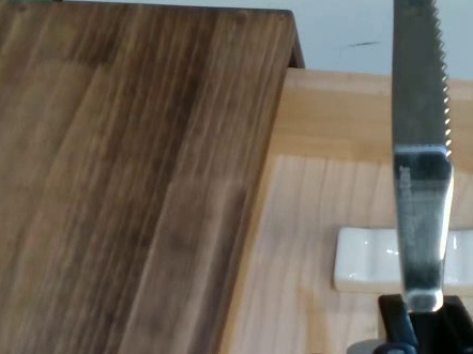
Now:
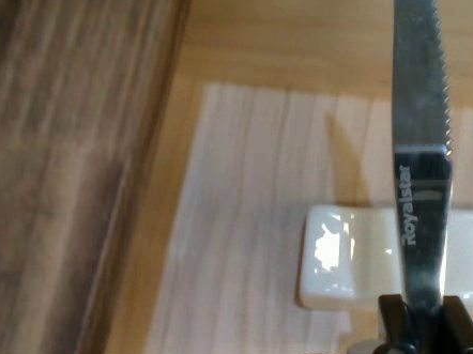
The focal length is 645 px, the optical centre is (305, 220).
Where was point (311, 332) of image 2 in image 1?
[340, 307]
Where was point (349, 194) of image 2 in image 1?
[364, 222]
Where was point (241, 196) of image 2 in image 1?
[297, 223]
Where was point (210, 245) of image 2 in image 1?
[277, 253]
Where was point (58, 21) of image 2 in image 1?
[211, 120]
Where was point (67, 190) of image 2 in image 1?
[219, 204]
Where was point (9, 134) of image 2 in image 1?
[187, 177]
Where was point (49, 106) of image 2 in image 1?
[208, 163]
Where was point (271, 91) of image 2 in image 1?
[316, 159]
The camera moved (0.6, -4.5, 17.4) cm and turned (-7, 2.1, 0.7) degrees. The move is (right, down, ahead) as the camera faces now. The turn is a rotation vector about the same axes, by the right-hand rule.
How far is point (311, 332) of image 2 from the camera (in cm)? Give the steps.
Match in image 1: (340, 307)
Lens distortion: small
Corrected for the turn = (340, 307) rotated by (7, -2.1, -0.7) degrees = (317, 227)
Parallax in y = 227 − 332 = -105 px
Pixels from centre = 227 − 220 = 7 px
Depth = (focal length × move down − pixels from centre × move ahead) / parallax = (645 × (-4.5) − 7 × 17.4) / (-105) = (-2902.5 − 121.8) / (-105) = -3024.3 / (-105) = 28.8 cm
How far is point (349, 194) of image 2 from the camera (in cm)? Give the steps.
Match in image 1: (364, 222)
Lens distortion: small
Corrected for the turn = (364, 222) rotated by (7, -2.1, -0.7) degrees = (340, 142)
Parallax in y = 142 − 194 = -52 px
Pixels from centre = 142 − 220 = -78 px
Depth = (focal length × move down − pixels from centre × move ahead) / parallax = (645 × (-4.5) − (-78) × 17.4) / (-52) = (-2902.5 − (-1357.2)) / (-52) = -1545.3 / (-52) = 29.7 cm
